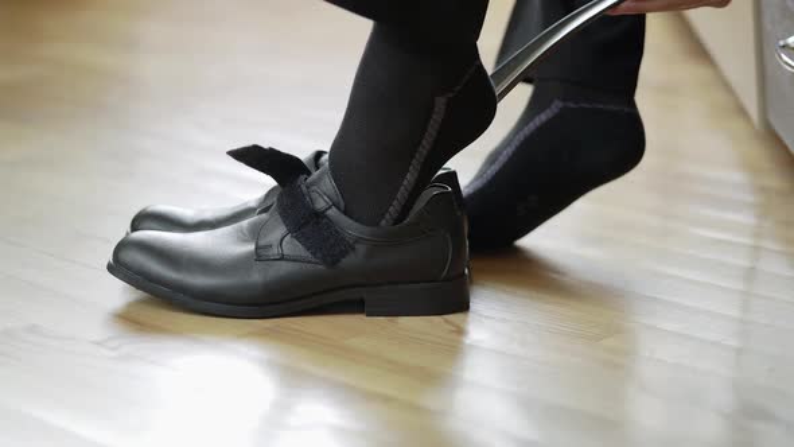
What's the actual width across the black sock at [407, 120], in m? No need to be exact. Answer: About 0.1 m
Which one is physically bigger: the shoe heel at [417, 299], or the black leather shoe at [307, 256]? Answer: The black leather shoe
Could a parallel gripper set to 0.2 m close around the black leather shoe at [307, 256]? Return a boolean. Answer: True
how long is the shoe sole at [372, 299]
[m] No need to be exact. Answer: About 0.3 m
